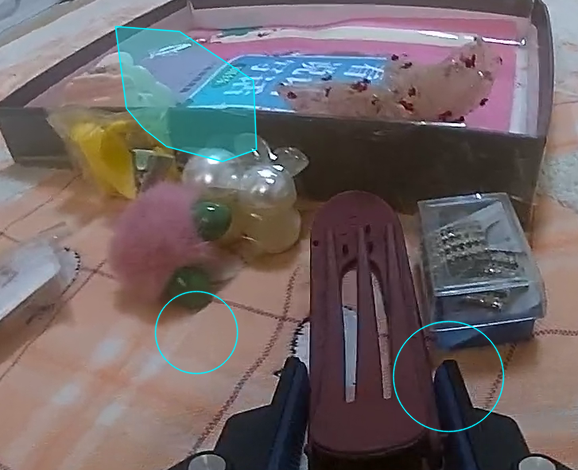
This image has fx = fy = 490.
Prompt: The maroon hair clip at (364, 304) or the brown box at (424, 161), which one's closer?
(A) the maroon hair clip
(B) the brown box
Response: A

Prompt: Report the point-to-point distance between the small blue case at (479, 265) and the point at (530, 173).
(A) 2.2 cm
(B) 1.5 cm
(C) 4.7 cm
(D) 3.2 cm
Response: C

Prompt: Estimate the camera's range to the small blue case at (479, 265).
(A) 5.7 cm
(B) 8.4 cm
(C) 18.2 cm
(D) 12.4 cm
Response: D

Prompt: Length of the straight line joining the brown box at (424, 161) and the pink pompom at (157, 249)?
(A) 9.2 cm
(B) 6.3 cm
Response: A

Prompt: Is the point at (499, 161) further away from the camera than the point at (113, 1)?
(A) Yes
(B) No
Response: B

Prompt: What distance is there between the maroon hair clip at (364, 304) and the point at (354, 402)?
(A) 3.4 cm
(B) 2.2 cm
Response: A

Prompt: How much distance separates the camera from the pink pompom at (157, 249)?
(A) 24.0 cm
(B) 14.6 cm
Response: B

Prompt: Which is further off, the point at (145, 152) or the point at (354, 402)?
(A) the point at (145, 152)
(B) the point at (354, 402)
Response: A

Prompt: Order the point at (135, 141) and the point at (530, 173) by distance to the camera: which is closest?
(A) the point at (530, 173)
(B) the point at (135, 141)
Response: A

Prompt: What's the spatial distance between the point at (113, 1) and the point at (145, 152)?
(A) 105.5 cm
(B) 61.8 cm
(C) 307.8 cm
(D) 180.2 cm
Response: B

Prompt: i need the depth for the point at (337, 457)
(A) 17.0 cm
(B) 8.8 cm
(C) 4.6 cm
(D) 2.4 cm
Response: B

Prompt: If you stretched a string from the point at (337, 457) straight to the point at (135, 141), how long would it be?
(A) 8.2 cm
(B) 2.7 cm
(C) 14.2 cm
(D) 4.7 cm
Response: C

